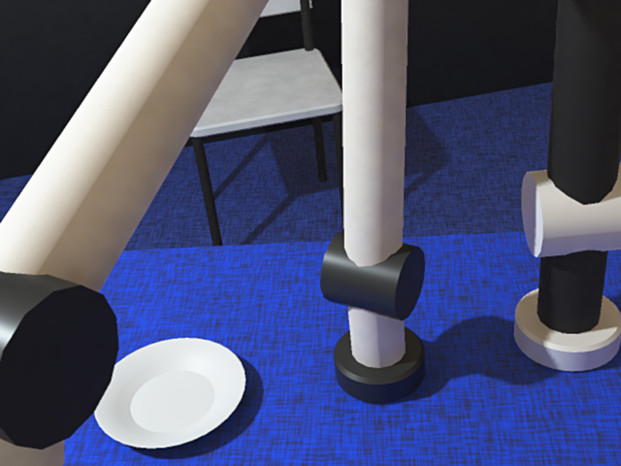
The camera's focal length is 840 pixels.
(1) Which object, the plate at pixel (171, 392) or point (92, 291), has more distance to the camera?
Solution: plate at pixel (171, 392)
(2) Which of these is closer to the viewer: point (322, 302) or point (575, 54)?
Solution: point (575, 54)
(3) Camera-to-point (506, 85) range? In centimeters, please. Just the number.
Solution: 320.4
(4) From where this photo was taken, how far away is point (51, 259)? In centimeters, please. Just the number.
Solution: 38.8
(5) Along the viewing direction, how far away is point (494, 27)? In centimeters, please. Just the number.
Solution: 306.4
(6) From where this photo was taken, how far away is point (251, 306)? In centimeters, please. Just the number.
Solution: 104.6
